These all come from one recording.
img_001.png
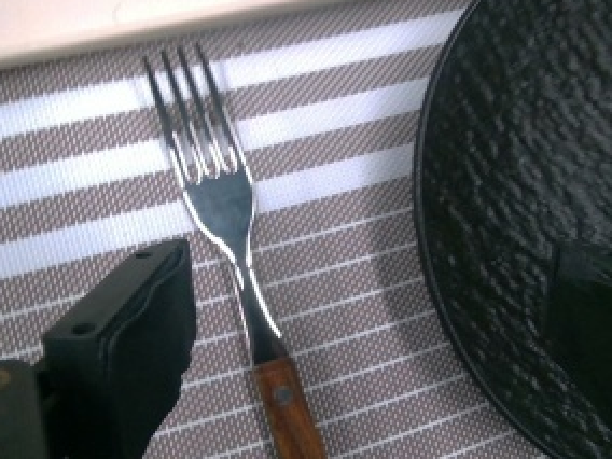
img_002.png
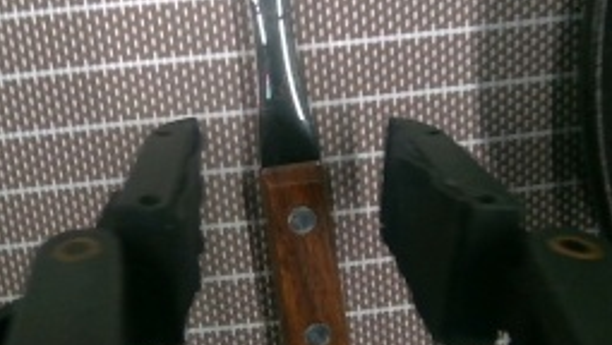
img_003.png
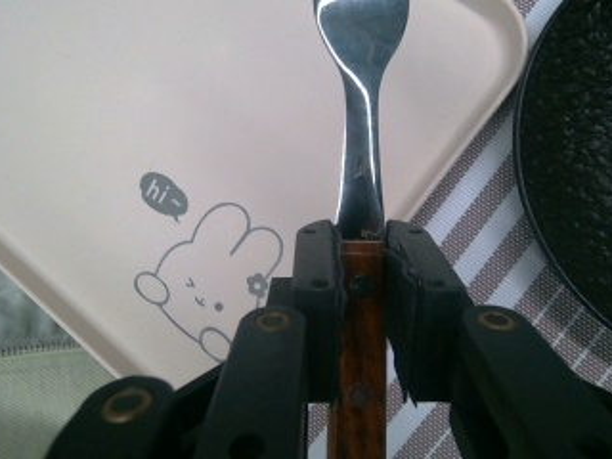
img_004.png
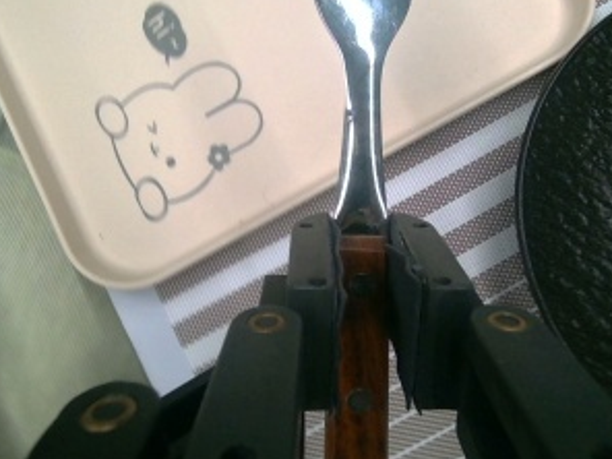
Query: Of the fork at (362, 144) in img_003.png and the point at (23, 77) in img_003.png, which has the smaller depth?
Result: Between the point at (23, 77) in img_003.png and the fork at (362, 144) in img_003.png, the nearer to the camera turns out to be the fork at (362, 144) in img_003.png.
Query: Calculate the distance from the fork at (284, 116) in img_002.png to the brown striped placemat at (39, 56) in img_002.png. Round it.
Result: A string stretched from the fork at (284, 116) in img_002.png to the brown striped placemat at (39, 56) in img_002.png would measure 5cm.
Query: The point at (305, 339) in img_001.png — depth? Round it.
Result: The camera is separated from the point at (305, 339) in img_001.png by 16cm.
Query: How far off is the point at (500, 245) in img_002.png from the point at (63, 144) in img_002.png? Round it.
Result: The distance from the point at (63, 144) in img_002.png to the point at (500, 245) in img_002.png is 9cm.
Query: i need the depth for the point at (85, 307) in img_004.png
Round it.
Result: The point at (85, 307) in img_004.png has a depth from the camera of 22cm.
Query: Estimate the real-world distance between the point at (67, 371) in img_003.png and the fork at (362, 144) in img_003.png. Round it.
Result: The Euclidean distance from the point at (67, 371) in img_003.png to the fork at (362, 144) in img_003.png measures 23cm.
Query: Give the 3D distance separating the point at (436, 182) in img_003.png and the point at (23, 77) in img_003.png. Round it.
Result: The segment joining the point at (436, 182) in img_003.png and the point at (23, 77) in img_003.png has a length of 25cm.
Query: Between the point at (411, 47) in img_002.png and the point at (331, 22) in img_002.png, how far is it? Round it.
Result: The real-world distance between the point at (331, 22) in img_002.png and the point at (411, 47) in img_002.png is approximately 2cm.
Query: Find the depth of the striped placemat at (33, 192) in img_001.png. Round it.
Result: From the lens, the striped placemat at (33, 192) in img_001.png is about 16cm away.
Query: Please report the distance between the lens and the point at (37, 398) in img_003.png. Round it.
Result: The point at (37, 398) in img_003.png is at a depth of 23cm.
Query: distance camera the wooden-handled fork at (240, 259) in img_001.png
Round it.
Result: The camera sees the wooden-handled fork at (240, 259) in img_001.png at a depth of 16cm.
